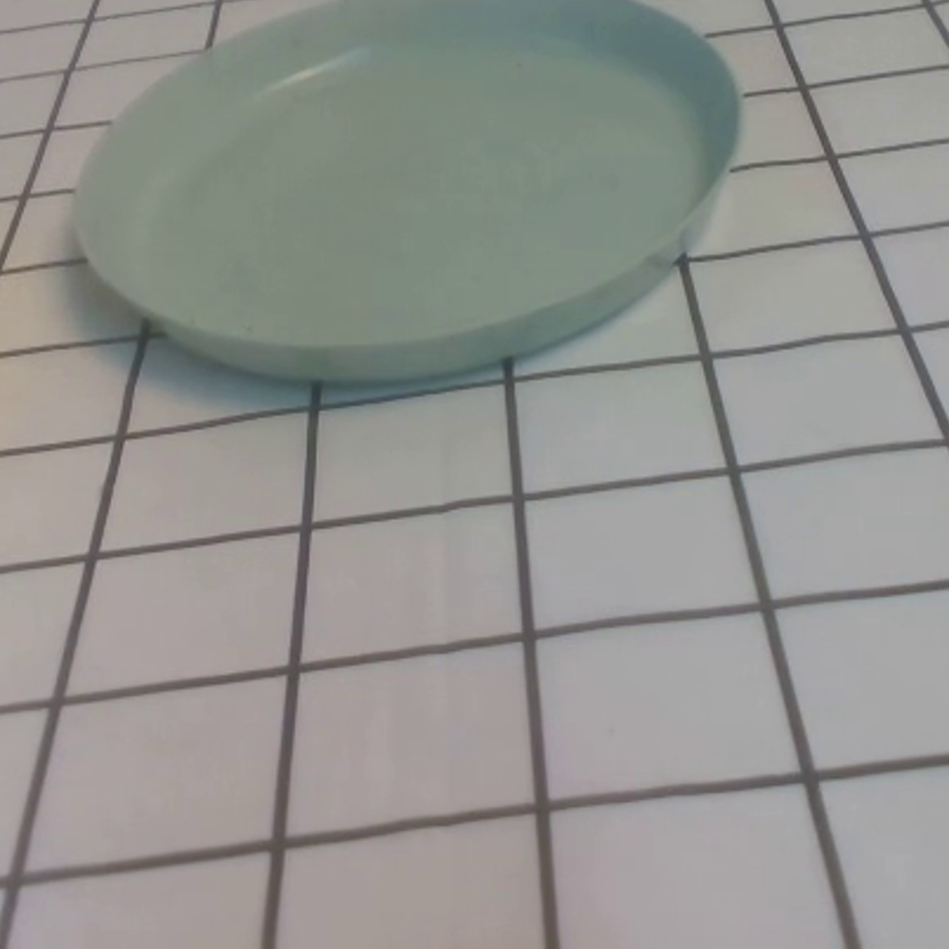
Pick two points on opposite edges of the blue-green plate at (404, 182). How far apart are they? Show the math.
True span: about 18.2 cm
Edge pixels: (76, 225), (734, 142)
Apparent span = sqrt((734 - 76)^2 + (225 - 142)^2) = 663 px
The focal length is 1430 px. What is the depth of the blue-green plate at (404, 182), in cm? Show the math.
Distance from the camera = focal length * true span / apparent span = 1430 * 18.2 / 663 = 39.3 cm
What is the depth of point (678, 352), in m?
0.355
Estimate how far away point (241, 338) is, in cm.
34.8
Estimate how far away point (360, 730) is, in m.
0.281
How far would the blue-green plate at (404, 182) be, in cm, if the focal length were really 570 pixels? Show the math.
Distance from the camera = focal length * true span / apparent span = 570 * 18.2 / 663 = 15.6 cm
